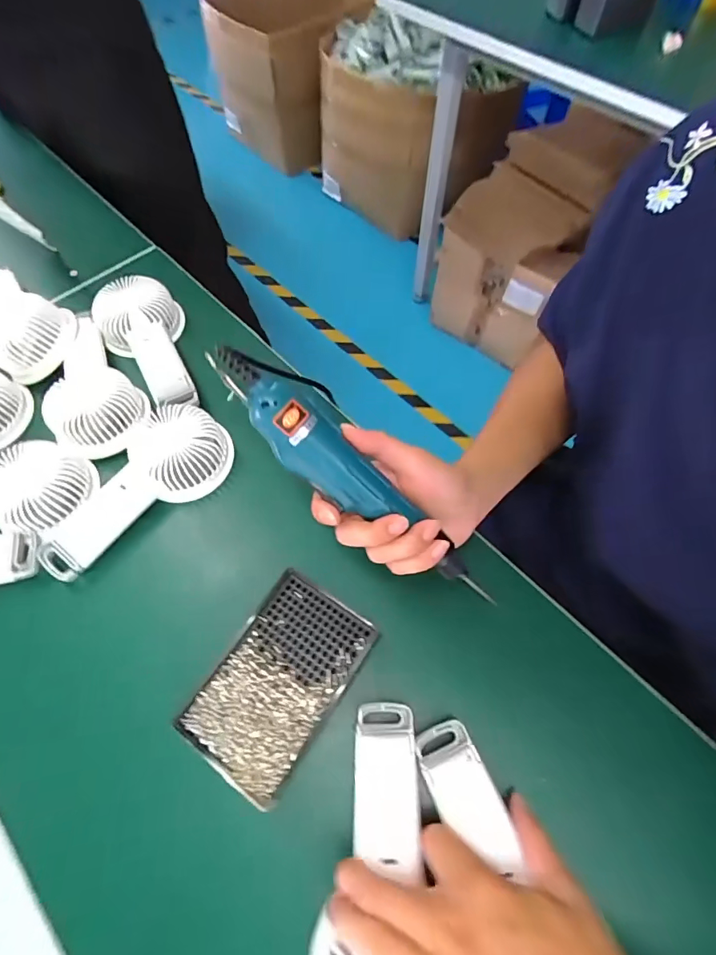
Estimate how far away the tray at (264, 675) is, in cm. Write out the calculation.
Opposite edges: (340, 601), (222, 777)
Real span: about 15.7 cm
Span in pixels = sqrt((340 - 222)^2 + (777 - 601)^2) = 212 px
Focal length: about 460 px
Distance from the camera = focal length * real span / span in pixels = 460 * 15.7 / 212 = 34.1 cm
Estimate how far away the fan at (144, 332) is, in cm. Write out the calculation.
Opposite edges: (121, 277), (183, 403)
Real span: about 14.7 cm
Span in pixels = sqrt((183 - 121)^2 + (403 - 277)^2) = 140 px
Distance from the camera = focal length * real span / span in pixels = 460 * 14.7 / 140 = 48.3 cm
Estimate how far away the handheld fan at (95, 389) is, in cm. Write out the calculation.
Opposite edges: (84, 319), (94, 460)
Real span: about 14.2 cm
Span in pixels = sqrt((94 - 84)^2 + (460 - 319)^2) = 141 px
Distance from the camera = focal length * real span / span in pixels = 460 * 14.2 / 141 = 46.3 cm
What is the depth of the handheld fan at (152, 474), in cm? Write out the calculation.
Opposite edges: (211, 415), (61, 581)
Real span: about 19.9 cm
Span in pixels = sqrt((211 - 61)^2 + (581 - 415)^2) = 224 px
Distance from the camera = focal length * real span / span in pixels = 460 * 19.9 / 224 = 40.9 cm
